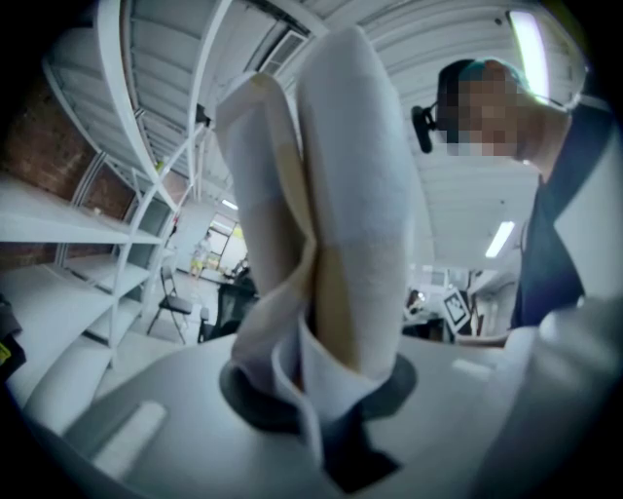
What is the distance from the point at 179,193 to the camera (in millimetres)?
1394

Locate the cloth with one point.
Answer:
[331,214]

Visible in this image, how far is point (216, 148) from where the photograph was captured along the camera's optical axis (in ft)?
6.899

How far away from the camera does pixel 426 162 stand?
1357 millimetres

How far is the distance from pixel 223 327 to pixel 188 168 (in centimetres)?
155.8

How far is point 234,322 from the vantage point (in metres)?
0.910

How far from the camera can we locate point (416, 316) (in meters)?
0.231

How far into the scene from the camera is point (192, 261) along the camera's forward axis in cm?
355.3

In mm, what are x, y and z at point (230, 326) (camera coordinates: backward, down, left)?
(-899, 555, 587)

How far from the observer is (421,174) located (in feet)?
5.122

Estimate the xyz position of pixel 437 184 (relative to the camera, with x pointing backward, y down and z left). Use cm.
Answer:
(-156.4, -89.3, -172.2)

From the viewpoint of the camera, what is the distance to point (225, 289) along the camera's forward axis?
32.65 inches
